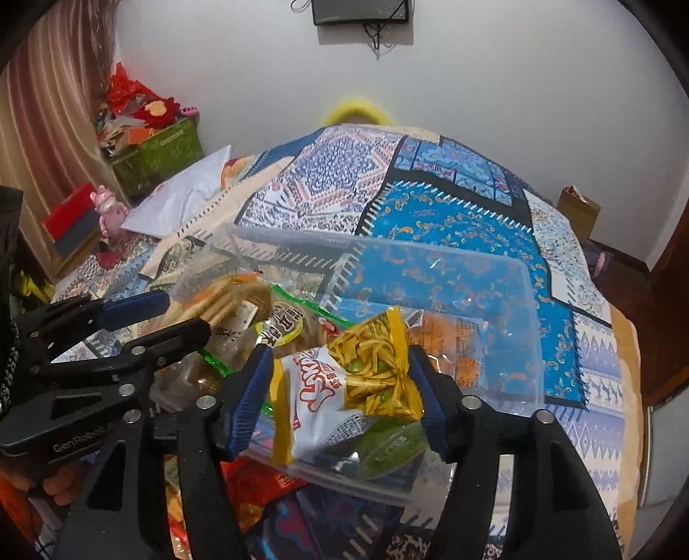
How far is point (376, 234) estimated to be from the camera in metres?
0.287

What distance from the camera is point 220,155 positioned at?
0.743 metres

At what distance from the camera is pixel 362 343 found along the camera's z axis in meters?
0.126

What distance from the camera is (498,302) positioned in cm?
20.9

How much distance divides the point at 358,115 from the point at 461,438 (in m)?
1.279

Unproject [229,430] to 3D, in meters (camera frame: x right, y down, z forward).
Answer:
(-0.031, 0.042, 0.065)

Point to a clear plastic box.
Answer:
[473,280]

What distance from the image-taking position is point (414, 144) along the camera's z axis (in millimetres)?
390

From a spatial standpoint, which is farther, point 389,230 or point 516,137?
point 516,137

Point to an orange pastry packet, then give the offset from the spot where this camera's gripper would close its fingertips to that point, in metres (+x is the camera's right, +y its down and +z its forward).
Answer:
(447, 340), offset (0.071, -0.001, 0.032)

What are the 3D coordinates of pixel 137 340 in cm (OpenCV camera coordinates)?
(-9.6, 2.6, 10.0)

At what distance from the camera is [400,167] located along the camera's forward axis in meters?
0.358

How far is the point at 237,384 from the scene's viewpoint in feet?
0.279

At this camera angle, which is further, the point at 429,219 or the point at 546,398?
the point at 429,219

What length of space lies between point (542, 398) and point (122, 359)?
0.661ft

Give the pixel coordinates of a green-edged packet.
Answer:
(283, 328)

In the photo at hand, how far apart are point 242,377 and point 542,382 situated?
145 mm

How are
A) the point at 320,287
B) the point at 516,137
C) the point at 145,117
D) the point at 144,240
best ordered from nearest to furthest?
the point at 320,287 < the point at 144,240 < the point at 516,137 < the point at 145,117

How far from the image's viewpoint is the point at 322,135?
0.446 m

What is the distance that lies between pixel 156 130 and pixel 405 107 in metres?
1.279
